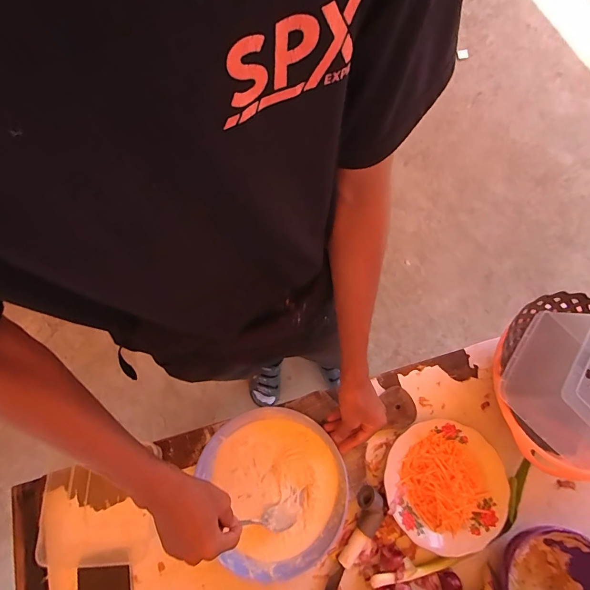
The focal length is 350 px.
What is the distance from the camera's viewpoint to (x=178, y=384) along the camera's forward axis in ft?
4.34

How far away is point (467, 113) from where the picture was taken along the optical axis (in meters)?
1.48

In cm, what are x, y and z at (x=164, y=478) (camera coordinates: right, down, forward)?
(-14.1, 19.9, 38.3)

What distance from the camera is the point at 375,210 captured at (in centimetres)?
34.4

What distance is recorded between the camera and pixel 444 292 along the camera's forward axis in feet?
4.58

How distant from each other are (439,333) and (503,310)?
28.0 centimetres

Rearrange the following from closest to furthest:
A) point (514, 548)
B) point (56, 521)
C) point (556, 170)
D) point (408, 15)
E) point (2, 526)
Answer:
point (408, 15) → point (514, 548) → point (56, 521) → point (2, 526) → point (556, 170)

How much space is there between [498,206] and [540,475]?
1258mm

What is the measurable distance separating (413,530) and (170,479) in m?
0.36

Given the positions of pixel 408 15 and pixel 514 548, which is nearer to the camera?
pixel 408 15

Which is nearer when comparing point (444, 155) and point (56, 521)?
point (56, 521)

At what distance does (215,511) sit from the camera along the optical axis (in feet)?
1.35

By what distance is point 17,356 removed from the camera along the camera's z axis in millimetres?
337

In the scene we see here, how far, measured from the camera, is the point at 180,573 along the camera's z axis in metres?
0.52

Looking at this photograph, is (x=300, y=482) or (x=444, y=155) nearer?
(x=300, y=482)

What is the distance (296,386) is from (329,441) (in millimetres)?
770

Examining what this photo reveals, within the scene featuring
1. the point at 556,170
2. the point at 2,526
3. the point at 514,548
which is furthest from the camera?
the point at 556,170

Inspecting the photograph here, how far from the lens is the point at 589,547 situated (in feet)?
1.57

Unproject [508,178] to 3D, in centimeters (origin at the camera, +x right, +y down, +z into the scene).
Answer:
(94.3, -51.6, 156.1)

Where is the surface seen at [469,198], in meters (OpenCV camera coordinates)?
(0.749, -0.416, 1.516)

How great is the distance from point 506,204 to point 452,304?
52.7 centimetres

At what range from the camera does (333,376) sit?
48.90 inches

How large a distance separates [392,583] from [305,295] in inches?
16.98
